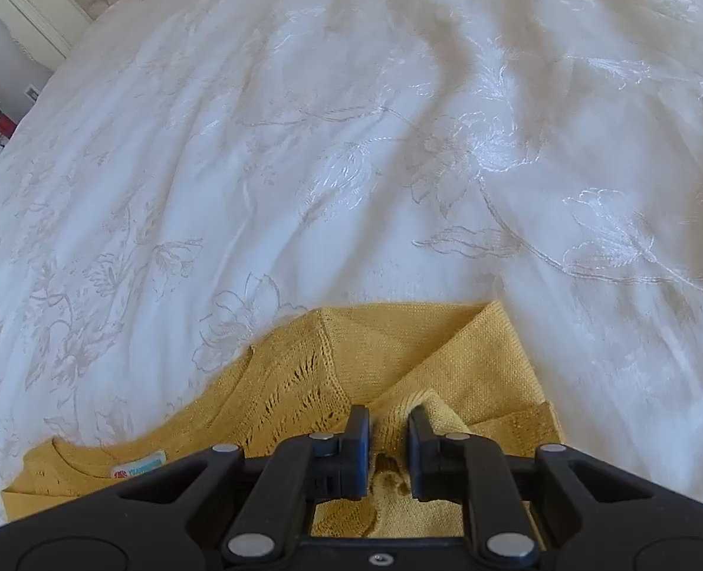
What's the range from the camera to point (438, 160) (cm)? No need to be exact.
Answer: The camera is 23 cm from point (438, 160).
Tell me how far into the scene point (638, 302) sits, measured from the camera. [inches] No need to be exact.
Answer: 6 in from the camera.
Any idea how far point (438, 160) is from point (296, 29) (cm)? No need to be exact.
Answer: Approximately 29 cm.
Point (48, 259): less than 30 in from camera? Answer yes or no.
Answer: Yes
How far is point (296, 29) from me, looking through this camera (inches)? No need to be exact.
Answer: About 16 in from the camera.
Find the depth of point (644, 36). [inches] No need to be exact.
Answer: Looks like 8 in.
